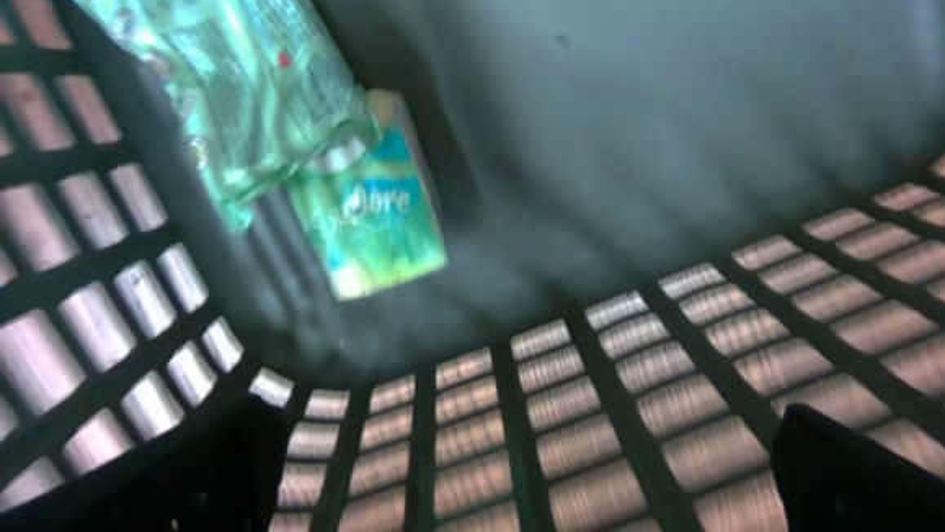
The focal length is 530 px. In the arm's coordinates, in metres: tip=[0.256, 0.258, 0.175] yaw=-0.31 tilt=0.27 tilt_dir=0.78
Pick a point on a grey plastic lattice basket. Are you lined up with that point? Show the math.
Grey plastic lattice basket: pixel (593, 426)
Where the gripper would land: (479, 239)
Offset right in the image ~ 0.034 m
Offset up in the image ~ -0.046 m
Image right, in the arm's axes = (cos(yaw), sin(yaw)) = (cos(-0.31), sin(-0.31)) = (0.952, -0.305)
Image up, in the arm's axes = (-sin(yaw), cos(yaw)) = (0.305, 0.952)
Move = offset right * image right + offset up * image up = 0.034 * (0.952, -0.305) + (-0.046) * (0.305, 0.952) = (0.018, -0.054) m
New position = tip + move = (0.256, 0.258) + (0.018, -0.054) = (0.274, 0.204) m
Distance to move = sqrt(0.018**2 + (-0.054)**2) = 0.057 m
Lined up (within 0.02 m)? 0.057 >= 0.02, so no
